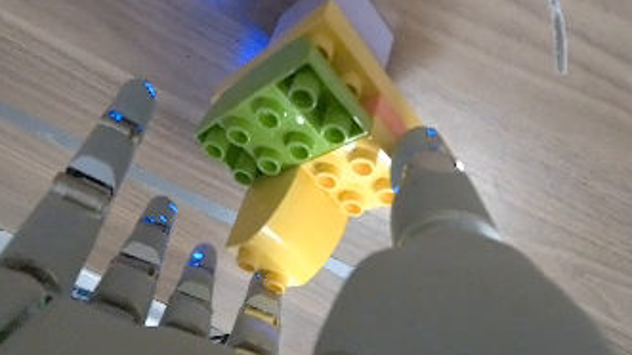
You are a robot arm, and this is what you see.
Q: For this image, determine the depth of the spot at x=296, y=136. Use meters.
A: 0.137m.
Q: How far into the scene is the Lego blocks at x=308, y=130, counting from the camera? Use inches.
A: 5.3in.
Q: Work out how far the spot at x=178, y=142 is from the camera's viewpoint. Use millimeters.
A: 250mm.
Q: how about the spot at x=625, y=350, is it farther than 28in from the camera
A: No.
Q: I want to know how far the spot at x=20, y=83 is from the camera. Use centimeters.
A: 24.6cm.
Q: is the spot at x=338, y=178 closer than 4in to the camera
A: No.
